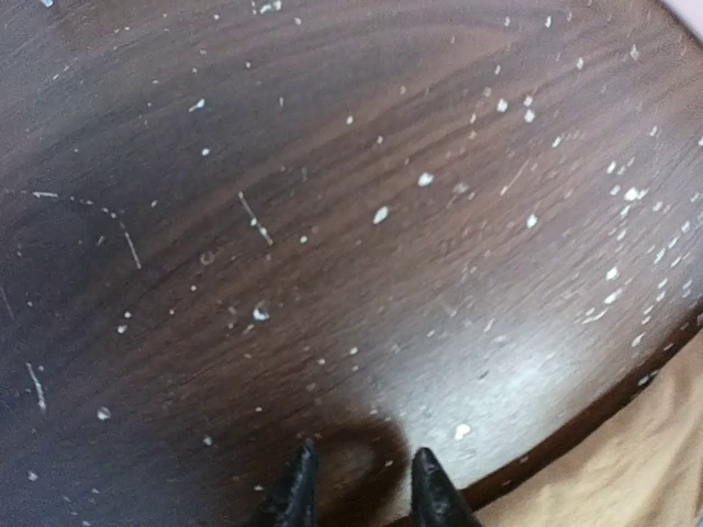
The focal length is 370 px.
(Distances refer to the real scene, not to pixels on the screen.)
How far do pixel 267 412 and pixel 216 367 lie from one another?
19 mm

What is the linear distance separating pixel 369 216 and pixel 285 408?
0.060m

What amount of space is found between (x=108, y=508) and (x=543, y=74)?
0.749 feet

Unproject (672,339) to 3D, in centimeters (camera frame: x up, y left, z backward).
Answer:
(-3.0, -14.0, -12.4)

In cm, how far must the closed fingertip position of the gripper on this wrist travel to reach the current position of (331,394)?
2.2

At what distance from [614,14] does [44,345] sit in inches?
12.41

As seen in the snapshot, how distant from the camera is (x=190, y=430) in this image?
0.091 metres

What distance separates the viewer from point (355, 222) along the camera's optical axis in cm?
10.6

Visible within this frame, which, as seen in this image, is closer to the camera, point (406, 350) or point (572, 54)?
point (406, 350)

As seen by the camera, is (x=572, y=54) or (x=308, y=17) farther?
(x=572, y=54)

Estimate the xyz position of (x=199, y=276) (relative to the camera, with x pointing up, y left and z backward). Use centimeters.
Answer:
(-0.1, 4.6, -9.7)

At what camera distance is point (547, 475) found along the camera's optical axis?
105 mm

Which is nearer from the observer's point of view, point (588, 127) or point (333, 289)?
point (333, 289)

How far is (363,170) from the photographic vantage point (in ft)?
0.356

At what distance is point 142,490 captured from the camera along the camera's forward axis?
0.282ft

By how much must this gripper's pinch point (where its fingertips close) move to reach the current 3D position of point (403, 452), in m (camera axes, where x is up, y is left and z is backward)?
(-0.001, -0.011, -0.007)

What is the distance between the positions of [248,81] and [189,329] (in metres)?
0.080

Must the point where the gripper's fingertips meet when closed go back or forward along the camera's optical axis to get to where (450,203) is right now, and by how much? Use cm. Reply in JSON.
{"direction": "forward", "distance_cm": 1.9}

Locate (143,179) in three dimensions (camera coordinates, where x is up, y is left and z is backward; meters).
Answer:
(0.029, 0.067, -0.097)

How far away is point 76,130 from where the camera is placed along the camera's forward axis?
0.311ft

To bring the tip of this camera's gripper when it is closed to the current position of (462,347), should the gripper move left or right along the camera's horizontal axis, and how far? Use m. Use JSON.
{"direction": "right", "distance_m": 0.029}

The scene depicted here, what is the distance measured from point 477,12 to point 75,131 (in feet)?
0.540

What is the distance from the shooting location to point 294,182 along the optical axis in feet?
0.344

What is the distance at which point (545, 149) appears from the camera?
0.121 meters

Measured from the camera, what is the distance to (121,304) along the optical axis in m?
0.092
